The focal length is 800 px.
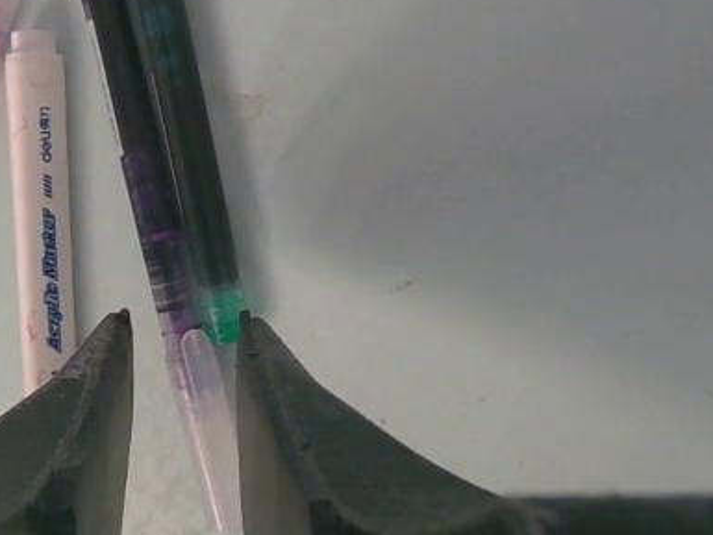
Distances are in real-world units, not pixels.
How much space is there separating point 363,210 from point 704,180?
2.31 inches

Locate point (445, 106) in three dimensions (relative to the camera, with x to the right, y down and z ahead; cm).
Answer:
(1.6, -3.1, 15.6)

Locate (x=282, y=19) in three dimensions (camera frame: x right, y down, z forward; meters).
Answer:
(-0.015, -0.050, 0.159)

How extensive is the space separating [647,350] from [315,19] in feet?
0.29

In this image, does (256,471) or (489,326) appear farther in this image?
(489,326)

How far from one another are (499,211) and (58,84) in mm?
96

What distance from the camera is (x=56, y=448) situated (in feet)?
0.26

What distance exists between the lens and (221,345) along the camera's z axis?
0.562ft

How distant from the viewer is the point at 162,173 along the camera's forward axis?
0.16 meters

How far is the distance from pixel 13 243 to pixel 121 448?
0.277 feet

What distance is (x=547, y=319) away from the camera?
0.16m

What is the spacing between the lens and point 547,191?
15.6 centimetres

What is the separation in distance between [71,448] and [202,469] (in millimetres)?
102

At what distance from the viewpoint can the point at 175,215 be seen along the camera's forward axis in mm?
165

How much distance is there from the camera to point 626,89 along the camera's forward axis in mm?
151

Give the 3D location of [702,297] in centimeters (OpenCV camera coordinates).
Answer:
(5.9, 0.5, 15.4)

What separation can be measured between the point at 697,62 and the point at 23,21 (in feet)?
0.44

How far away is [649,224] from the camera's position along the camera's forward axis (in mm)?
154

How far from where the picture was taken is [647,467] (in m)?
0.16

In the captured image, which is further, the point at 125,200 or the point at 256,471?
the point at 125,200
